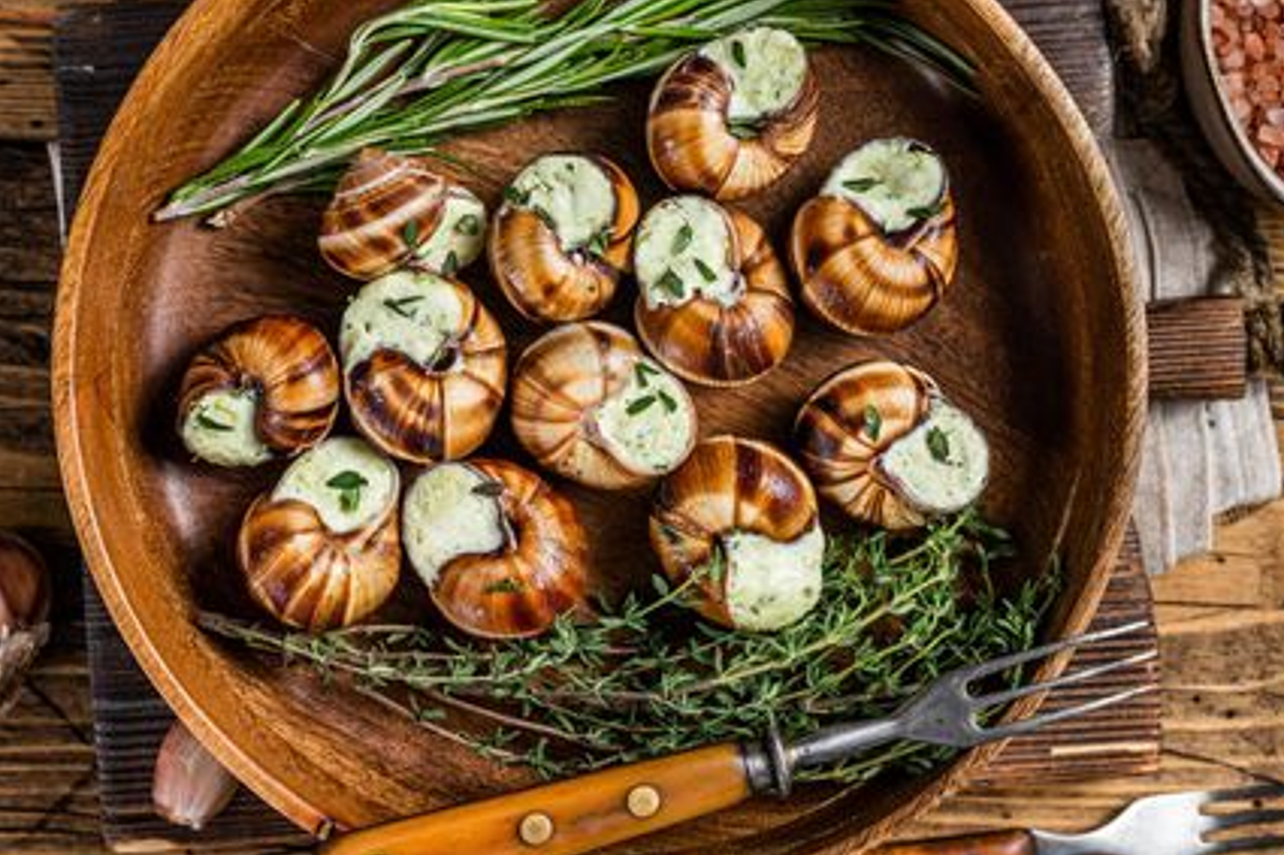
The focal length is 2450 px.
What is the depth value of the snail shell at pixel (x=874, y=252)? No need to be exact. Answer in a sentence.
Seen from the camera, the snail shell at pixel (x=874, y=252) lies at a depth of 520 millimeters.
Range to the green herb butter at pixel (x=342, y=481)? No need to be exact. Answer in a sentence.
The z-distance from the camera to the green herb butter at pixel (x=342, y=481) is 513 millimeters.
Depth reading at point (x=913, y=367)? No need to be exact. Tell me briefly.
Along the camera's viewing axis, point (x=913, y=367) is 540 millimeters out.
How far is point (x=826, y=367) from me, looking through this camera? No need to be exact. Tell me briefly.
The scene depth at point (x=826, y=367) is 539 millimeters.
